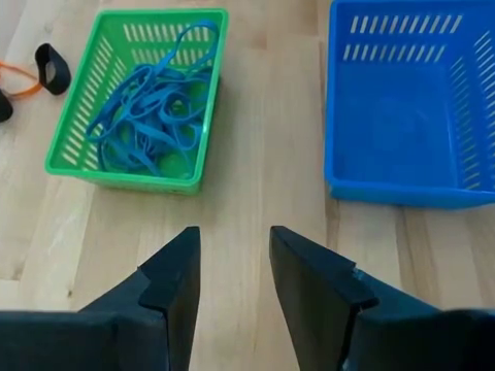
<question>How far laterally do the gripper fingers have to travel to be aligned with the green basket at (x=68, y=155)?</question>
<answer>Left: 112 millimeters.</answer>
<question>Along the line the hand is pointing, how far ahead of the fingertips does the green basket lie?</question>
<answer>Approximately 146 millimeters.</answer>
